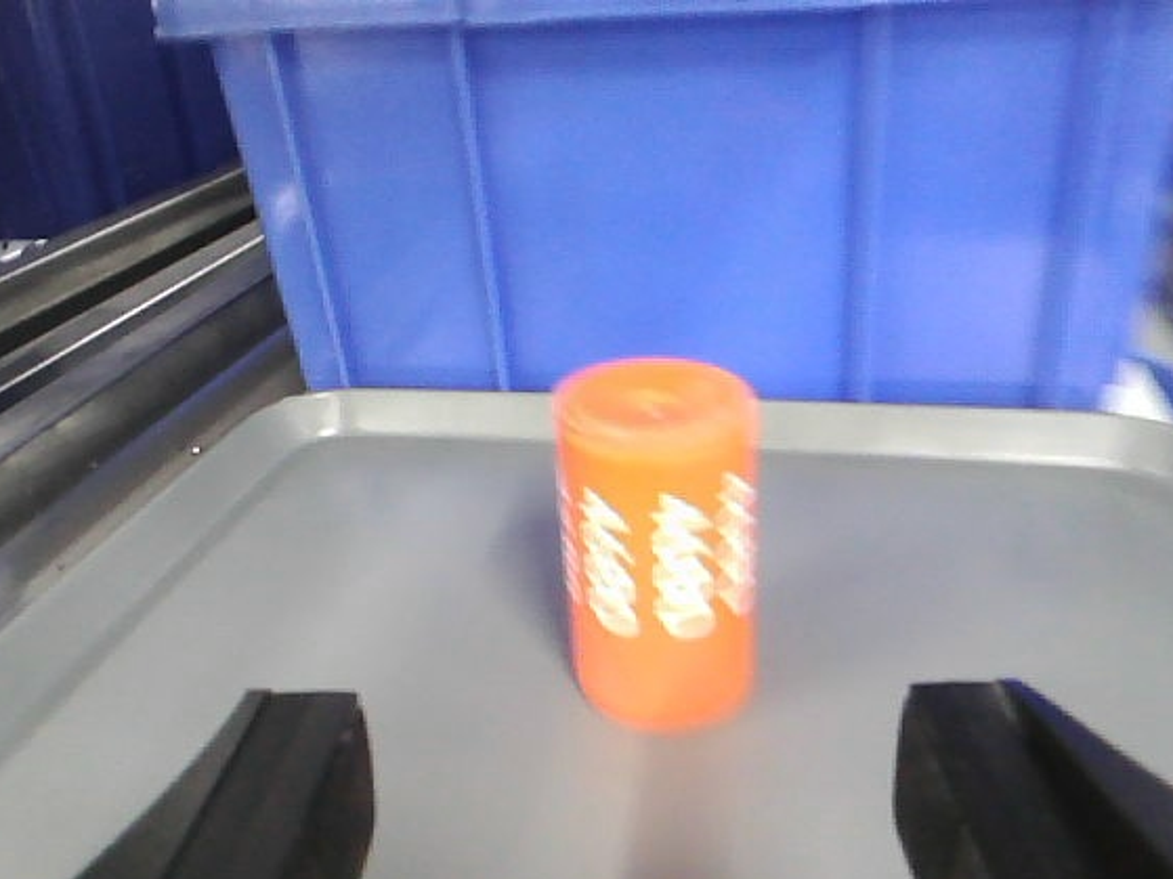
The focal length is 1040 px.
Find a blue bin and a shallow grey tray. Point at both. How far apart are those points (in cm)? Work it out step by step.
Blue bin: at (787, 191), depth ≈ 36.0 cm
Shallow grey tray: at (370, 544), depth ≈ 34.8 cm
Offset across the image ≈ 18.6 cm
Depth offset = 36.0 − 34.8 = 1.2 cm
Distance = √(offset across the image² + depth offset²) = √(18.6² + 1.2²) = 18.6 cm
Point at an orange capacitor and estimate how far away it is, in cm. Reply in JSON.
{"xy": [657, 544], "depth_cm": 23.7}
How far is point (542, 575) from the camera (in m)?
0.33
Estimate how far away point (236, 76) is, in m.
0.36
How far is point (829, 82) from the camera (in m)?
0.34
